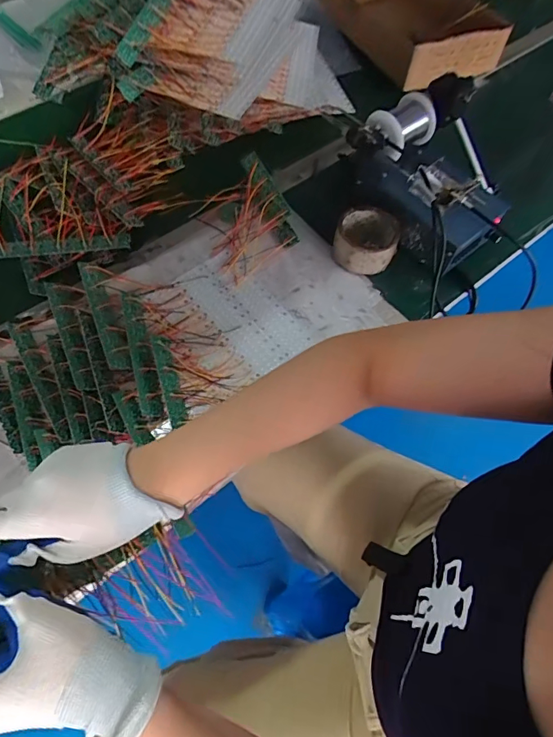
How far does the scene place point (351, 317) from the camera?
601 millimetres

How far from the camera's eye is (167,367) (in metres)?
0.54

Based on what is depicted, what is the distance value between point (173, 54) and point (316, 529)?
2.342 ft

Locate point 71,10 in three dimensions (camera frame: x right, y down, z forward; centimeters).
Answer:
(-29.7, -51.9, 65.3)

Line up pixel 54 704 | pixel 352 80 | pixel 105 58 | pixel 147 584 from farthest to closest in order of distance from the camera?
pixel 352 80 > pixel 105 58 > pixel 147 584 > pixel 54 704

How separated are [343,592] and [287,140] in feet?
2.38

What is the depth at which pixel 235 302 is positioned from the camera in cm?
60.4

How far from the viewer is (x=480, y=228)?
0.60 metres

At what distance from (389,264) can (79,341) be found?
0.42 m

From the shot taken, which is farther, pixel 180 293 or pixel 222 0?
pixel 222 0

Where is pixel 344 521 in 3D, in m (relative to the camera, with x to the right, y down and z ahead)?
(0.095, 0.212, 0.625)

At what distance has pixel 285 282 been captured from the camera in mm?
622

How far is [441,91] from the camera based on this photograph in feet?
1.98

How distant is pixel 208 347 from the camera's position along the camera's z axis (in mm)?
571

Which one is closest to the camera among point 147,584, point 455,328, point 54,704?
point 54,704

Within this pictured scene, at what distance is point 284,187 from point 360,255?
0.637ft

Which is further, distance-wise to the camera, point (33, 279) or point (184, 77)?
point (184, 77)

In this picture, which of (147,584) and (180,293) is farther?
(180,293)

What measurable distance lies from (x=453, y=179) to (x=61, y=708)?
68.4cm

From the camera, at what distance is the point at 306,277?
625 millimetres

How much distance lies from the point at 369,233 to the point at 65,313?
0.43m

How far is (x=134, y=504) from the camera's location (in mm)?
325

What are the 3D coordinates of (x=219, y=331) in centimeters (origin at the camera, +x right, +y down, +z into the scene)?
(-7.3, -4.8, 58.3)
